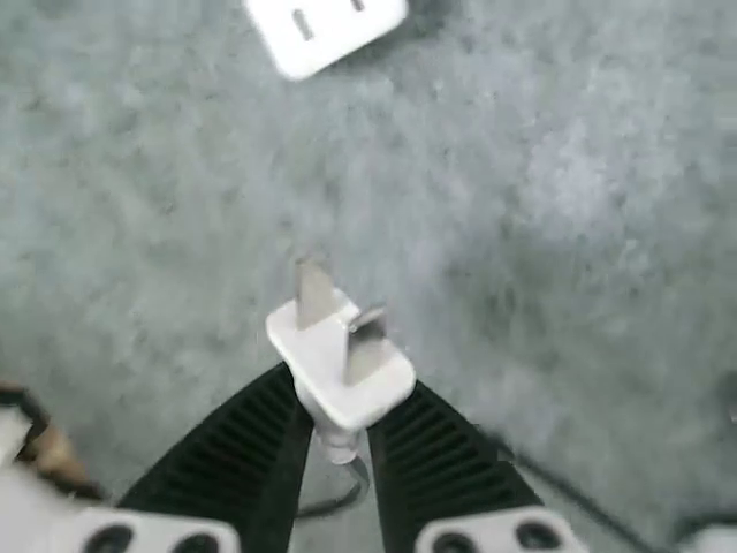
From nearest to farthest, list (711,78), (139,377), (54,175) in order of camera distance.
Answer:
1. (711,78)
2. (54,175)
3. (139,377)

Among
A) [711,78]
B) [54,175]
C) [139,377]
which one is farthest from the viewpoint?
[139,377]

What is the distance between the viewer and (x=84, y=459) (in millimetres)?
207

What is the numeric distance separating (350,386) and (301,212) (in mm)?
62

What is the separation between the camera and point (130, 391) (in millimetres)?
188

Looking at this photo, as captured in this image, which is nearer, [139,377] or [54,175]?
[54,175]

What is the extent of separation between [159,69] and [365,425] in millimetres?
105

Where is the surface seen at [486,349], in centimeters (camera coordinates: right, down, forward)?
(3.5, 2.3, 16.5)

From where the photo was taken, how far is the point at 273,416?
0.101m

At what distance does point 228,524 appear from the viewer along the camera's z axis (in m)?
0.077

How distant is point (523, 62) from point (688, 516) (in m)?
0.171

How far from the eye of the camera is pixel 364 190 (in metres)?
0.145

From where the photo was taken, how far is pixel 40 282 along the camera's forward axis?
171 millimetres

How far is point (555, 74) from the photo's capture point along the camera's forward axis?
12.8 centimetres

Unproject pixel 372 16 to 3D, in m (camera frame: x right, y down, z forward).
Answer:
(-0.001, -0.055, 0.110)

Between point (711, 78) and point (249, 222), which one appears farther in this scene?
point (249, 222)

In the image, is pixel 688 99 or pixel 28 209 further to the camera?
pixel 28 209

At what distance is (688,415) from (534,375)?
51 millimetres

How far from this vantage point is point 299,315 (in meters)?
0.111

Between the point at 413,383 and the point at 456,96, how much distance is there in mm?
73

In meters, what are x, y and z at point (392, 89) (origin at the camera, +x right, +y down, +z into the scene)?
(0.004, -0.048, 0.133)

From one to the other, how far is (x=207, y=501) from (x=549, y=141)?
0.113m

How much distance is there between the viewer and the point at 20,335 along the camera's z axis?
7.19 inches
